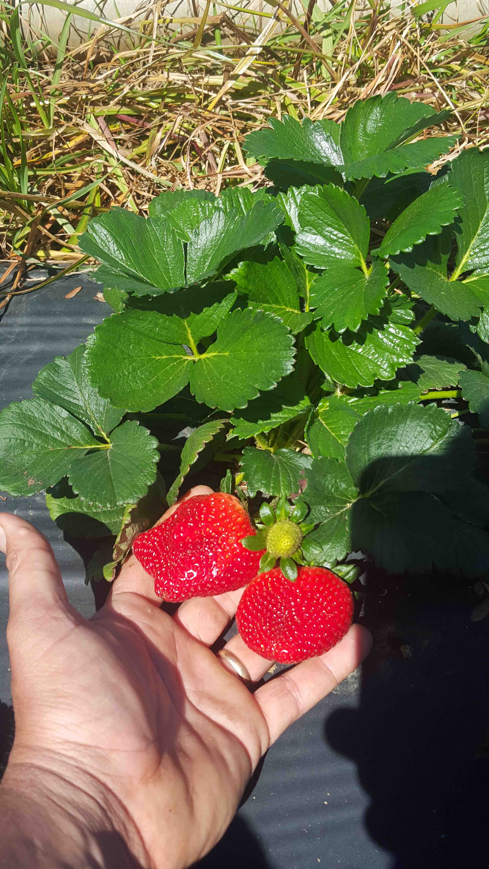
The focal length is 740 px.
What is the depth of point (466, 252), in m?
0.385
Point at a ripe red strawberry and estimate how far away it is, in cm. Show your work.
Position in the image: (198, 549)
Opposite edges: (148, 572), (250, 525)
Apparent span = sqrt((250 - 148)**2 + (572 - 525)**2) = 112 px
True span ~ 5.7 cm
Depth = focal length * true span / apparent span = 740 * 5.7 / 112 = 37.7 cm
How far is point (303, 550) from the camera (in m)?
0.363
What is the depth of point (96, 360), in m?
0.357
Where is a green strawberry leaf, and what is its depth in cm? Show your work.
Position in the image: (172, 367)
Opposite edges: (89, 364), (292, 357)
Apparent span = sqrt((292 - 89)**2 + (364 - 357)**2) = 203 px
True span ~ 9.9 cm
Depth = focal length * true span / apparent span = 740 * 9.9 / 203 = 36.1 cm
